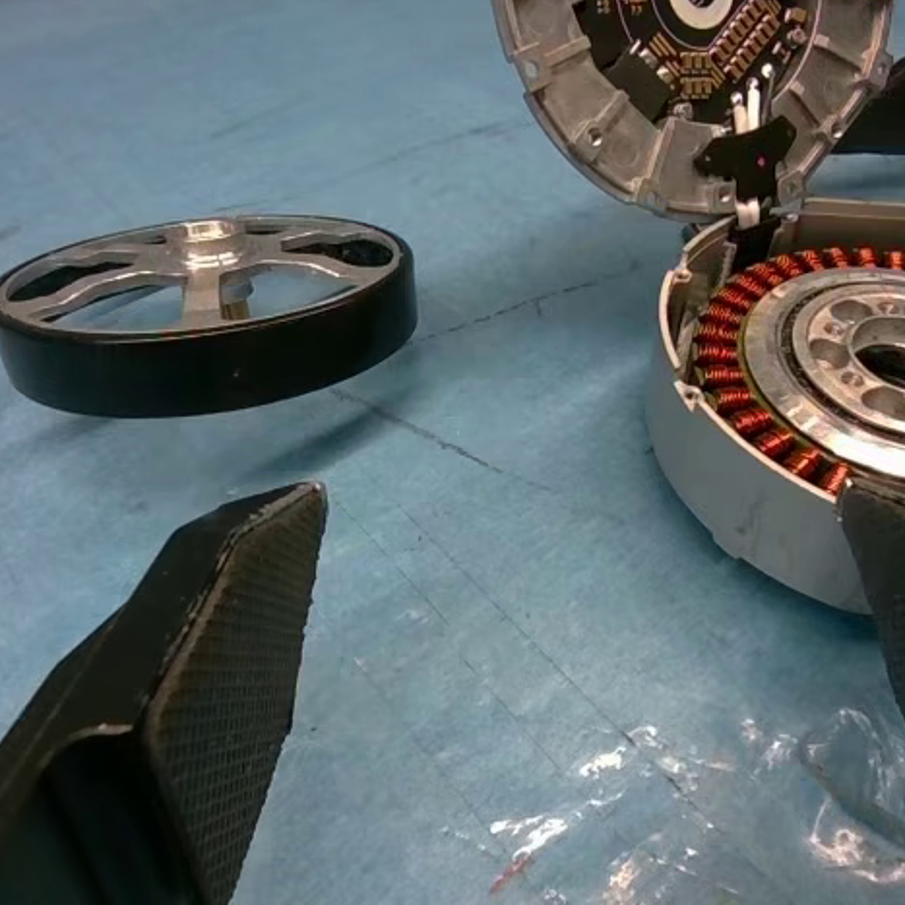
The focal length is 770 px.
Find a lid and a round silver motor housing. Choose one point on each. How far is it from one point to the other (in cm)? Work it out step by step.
Lid: pixel (644, 66), depth ≈ 15.6 cm
Round silver motor housing: pixel (768, 518), depth ≈ 12.4 cm
Offset in the image plane ≈ 9.1 cm
Depth offset = 15.6 − 12.4 = 3.2 cm
Distance = √(offset in the image plane² + depth offset²) = √(9.1² + 3.2²) = 9.6 cm
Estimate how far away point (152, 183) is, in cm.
24.2
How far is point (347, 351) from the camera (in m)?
0.147
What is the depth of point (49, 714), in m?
0.059
